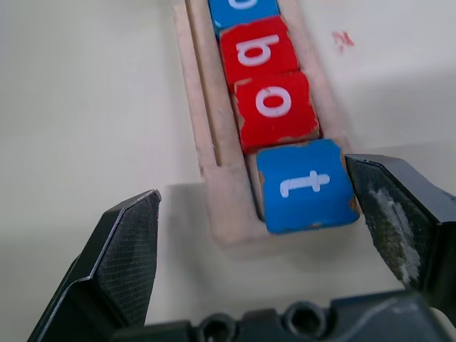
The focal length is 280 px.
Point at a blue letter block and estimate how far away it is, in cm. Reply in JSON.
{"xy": [308, 190], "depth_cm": 9.2}
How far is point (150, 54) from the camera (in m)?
0.127
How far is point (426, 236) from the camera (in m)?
0.061
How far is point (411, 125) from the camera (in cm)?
10.8
